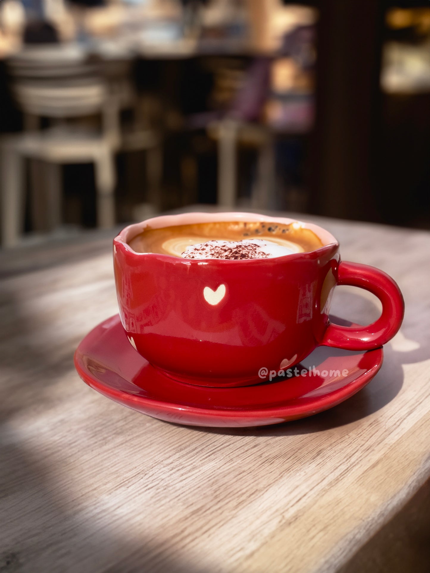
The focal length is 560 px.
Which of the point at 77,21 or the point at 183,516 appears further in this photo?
the point at 77,21

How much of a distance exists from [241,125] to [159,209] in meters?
0.76

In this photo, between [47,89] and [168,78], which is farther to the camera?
[168,78]

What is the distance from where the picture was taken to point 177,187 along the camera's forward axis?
11.2ft

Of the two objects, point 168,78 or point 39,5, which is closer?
point 168,78

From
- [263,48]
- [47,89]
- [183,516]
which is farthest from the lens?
[263,48]

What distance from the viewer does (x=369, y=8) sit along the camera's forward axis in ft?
7.25

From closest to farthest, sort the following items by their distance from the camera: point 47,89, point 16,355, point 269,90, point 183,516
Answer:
point 183,516
point 16,355
point 47,89
point 269,90

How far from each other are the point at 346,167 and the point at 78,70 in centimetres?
122

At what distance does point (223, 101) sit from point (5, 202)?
141 centimetres

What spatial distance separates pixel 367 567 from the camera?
0.26 metres

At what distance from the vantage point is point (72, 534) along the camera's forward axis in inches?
10.6

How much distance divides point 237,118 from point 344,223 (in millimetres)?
2074

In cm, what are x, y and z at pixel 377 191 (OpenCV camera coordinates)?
(74, -43, 253)

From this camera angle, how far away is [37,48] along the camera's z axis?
3.44 m

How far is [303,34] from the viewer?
318cm

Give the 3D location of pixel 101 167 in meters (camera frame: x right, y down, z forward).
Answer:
(-0.51, -0.54, 2.50)

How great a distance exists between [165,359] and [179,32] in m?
4.84

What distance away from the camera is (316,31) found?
2340mm

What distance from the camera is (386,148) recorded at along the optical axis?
9.42 feet

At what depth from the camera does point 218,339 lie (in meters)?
0.35

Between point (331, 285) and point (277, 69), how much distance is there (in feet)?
11.9

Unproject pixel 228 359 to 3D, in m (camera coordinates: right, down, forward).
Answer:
(0.01, 0.05, 0.36)
